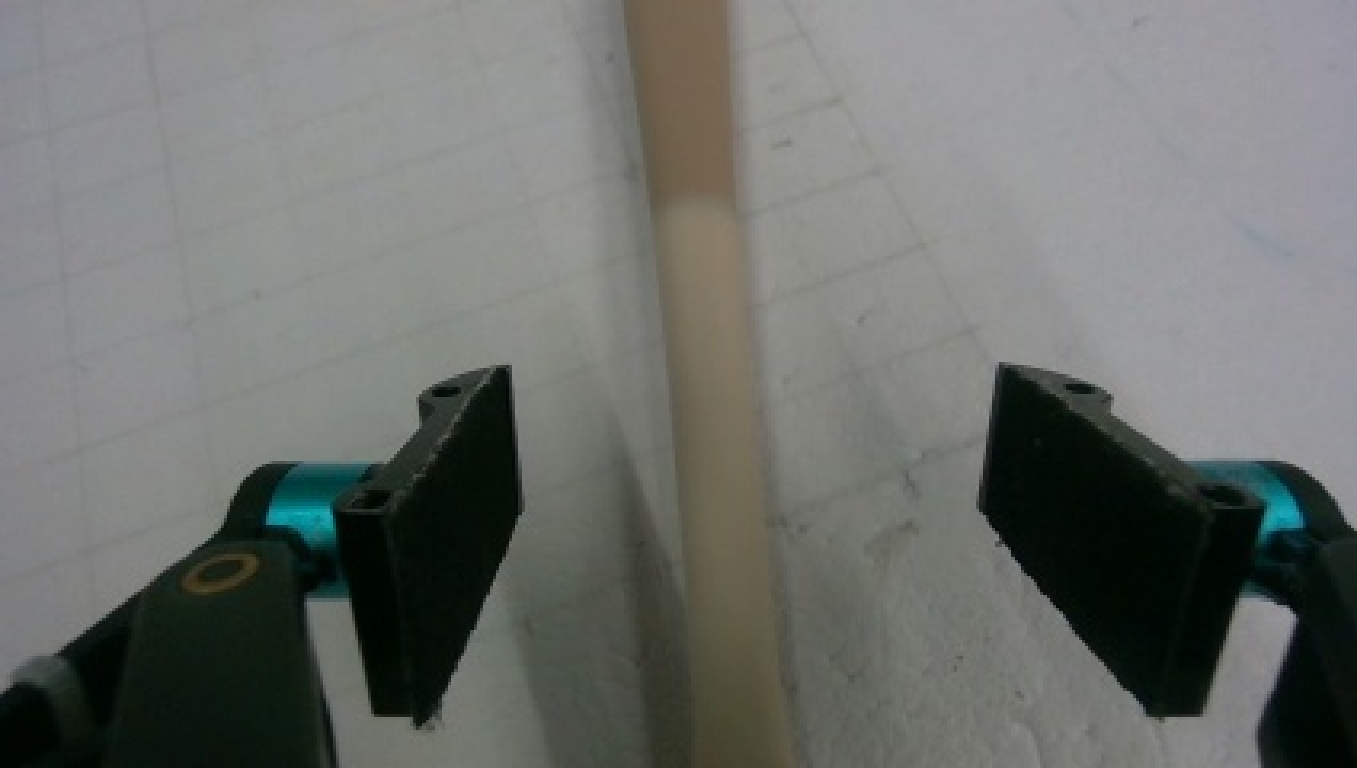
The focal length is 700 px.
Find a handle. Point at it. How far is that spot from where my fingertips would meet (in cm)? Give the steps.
Where the fingertips would meet: pixel (733, 435), depth ~ 11.2 cm
Handle: pixel (715, 481), depth ~ 12.1 cm
Ahead = object depth - fingertip depth = 12.1 - 11.2 = 0.9 cm
Right of the fingertips ~ -0.2 cm
Down from the fingertips ~ 0.9 cm
Straight-line distance = sqrt(ahead**2 + right**2 + down**2) = sqrt(0.9**2 + (-0.2)**2 + 0.9**2) = 1.3 cm
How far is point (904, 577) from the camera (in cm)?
11.6
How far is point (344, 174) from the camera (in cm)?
14.6
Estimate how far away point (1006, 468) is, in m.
0.09
